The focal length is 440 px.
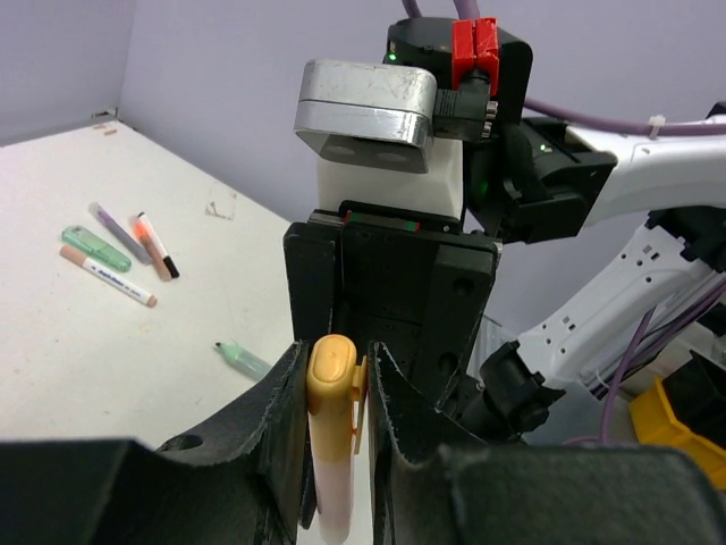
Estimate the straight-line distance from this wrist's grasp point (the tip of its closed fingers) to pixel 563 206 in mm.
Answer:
171

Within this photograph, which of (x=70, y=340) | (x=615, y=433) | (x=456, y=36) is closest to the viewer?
(x=456, y=36)

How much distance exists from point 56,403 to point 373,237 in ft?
1.222

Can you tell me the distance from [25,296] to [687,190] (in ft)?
1.978

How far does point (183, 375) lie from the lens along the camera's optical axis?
463mm

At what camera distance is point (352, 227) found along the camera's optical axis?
170 millimetres

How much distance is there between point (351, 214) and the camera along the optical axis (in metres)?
0.178

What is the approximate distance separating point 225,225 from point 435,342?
0.586m

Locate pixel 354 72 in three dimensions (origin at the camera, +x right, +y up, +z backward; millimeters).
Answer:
(-5, 59, -128)

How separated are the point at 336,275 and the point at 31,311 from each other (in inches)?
16.49

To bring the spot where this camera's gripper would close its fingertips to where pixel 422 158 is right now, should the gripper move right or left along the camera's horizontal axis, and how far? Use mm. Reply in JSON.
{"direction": "right", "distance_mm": 25}

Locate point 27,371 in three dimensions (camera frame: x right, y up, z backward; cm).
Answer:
(-30.7, -8.6, -39.2)

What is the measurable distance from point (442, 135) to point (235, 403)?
104 mm

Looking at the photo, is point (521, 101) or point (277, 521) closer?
point (277, 521)

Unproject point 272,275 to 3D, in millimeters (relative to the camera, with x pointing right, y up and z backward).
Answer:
(-144, 1, -655)

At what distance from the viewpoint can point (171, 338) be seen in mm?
490

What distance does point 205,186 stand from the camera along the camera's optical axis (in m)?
0.745

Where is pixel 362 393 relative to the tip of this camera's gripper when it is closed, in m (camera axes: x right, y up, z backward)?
(0.006, -0.012, 0.011)

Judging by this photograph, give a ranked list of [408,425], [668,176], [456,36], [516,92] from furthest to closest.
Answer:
1. [668,176]
2. [516,92]
3. [456,36]
4. [408,425]

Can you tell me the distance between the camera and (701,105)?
1.935ft

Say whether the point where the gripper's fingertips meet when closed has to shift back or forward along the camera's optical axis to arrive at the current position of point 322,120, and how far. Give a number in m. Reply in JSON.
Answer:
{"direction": "back", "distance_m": 0.019}

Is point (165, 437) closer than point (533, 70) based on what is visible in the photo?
Yes

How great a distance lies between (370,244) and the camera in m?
0.173

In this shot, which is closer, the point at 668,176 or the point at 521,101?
the point at 521,101

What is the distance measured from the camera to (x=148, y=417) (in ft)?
1.353

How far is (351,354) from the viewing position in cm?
13.6

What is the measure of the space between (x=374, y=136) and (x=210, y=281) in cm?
50.8
